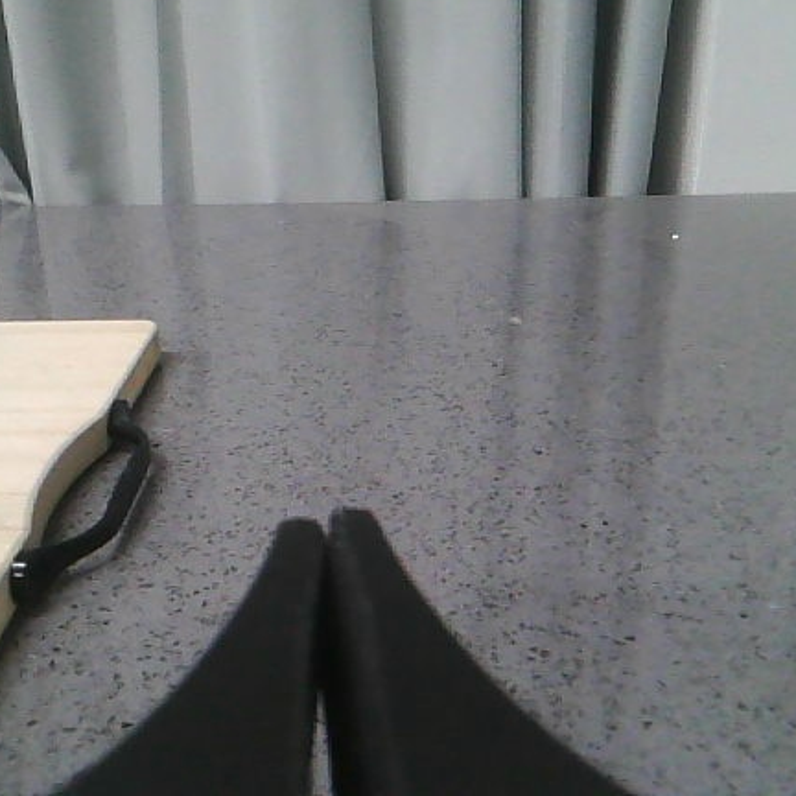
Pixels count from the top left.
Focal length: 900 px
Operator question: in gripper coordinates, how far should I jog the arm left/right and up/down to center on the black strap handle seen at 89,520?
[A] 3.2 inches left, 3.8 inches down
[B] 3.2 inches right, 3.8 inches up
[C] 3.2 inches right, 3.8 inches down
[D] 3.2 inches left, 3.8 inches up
[A] 3.2 inches left, 3.8 inches down
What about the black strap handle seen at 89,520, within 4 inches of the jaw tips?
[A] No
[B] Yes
[A] No
